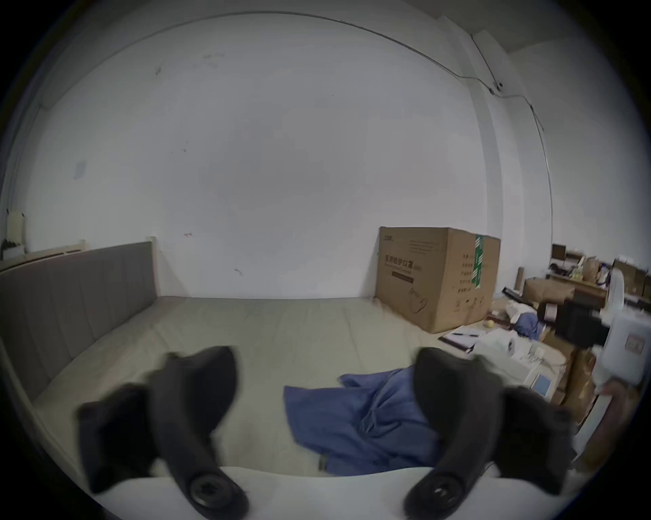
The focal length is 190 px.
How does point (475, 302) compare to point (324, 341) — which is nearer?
point (324, 341)

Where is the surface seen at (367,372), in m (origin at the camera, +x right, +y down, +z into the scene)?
(0.129, 0.345, 0.523)

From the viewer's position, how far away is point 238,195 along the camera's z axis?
102.9cm

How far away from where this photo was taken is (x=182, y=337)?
58.3 cm

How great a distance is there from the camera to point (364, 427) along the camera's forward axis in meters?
0.314

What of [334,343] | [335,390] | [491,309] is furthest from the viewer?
[491,309]

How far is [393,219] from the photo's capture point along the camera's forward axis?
51.50 inches

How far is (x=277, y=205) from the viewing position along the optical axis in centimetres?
110.0

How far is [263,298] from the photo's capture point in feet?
3.819

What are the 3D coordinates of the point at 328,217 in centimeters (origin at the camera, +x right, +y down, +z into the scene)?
(1.8, -27.3, 118.9)

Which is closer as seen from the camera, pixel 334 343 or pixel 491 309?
pixel 334 343

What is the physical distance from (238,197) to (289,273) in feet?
1.851

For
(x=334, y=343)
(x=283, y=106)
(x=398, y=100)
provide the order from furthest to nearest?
(x=398, y=100), (x=283, y=106), (x=334, y=343)

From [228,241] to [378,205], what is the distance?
1.010 m

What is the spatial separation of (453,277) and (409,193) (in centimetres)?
81.8

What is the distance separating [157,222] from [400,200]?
5.513ft

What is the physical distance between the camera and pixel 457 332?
2.396 ft

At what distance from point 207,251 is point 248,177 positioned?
1.679ft

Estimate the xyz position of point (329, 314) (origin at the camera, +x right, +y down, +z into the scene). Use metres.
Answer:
(0.017, 0.279, 0.976)

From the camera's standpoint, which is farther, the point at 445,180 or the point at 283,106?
the point at 445,180

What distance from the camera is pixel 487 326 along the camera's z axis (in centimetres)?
76.5

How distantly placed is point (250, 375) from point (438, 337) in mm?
776

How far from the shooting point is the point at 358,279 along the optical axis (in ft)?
4.280
